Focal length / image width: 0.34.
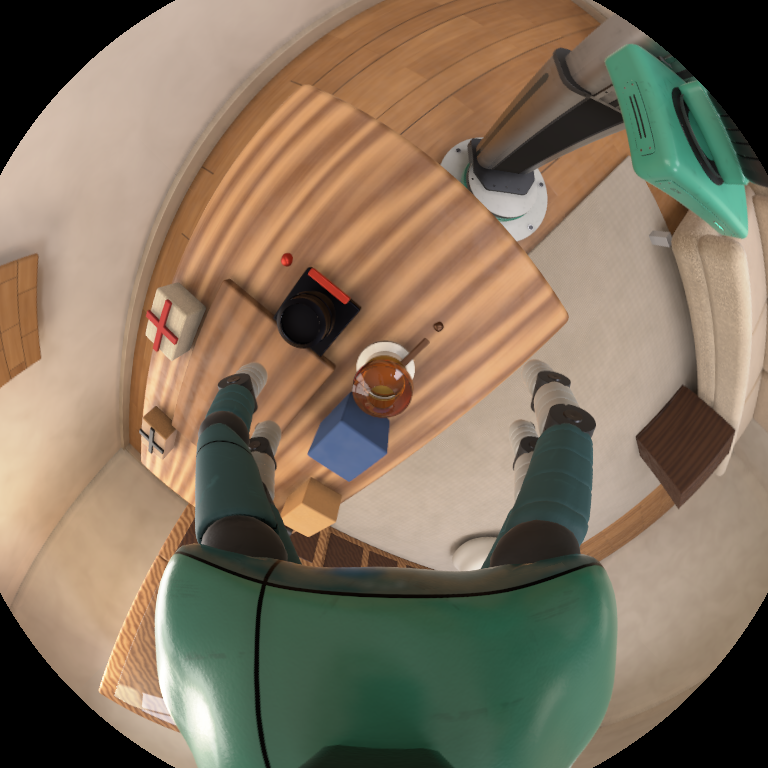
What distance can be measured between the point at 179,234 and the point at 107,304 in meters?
0.58

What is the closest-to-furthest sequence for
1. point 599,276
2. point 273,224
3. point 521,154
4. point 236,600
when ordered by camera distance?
point 236,600 < point 273,224 < point 521,154 < point 599,276

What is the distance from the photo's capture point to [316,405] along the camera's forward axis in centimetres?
46.5

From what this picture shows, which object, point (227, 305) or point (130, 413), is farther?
point (130, 413)

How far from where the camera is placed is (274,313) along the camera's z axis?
0.39 meters

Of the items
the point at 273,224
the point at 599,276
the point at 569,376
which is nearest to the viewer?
the point at 273,224

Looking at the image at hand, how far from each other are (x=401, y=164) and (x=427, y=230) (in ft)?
0.35

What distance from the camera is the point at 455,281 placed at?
1.148ft

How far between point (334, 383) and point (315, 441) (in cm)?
10.3

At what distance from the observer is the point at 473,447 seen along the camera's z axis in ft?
4.60

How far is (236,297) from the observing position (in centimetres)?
35.5

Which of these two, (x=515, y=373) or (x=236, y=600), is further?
(x=515, y=373)

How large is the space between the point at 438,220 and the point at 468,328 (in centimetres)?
16.7

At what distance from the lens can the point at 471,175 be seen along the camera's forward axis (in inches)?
27.49

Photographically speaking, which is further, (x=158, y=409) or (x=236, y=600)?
(x=158, y=409)

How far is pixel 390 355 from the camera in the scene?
1.246 feet

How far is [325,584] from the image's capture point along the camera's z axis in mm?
28

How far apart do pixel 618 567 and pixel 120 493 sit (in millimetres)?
6534

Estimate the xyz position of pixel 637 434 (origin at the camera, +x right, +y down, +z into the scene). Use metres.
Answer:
(1.920, 0.382, 1.311)

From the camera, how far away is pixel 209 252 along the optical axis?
0.34 metres

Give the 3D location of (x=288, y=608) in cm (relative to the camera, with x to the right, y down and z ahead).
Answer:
(-1.2, 2.8, 2.3)

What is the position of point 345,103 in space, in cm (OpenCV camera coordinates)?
(-5.6, -41.0, 22.4)

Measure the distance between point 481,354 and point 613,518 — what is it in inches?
126.28
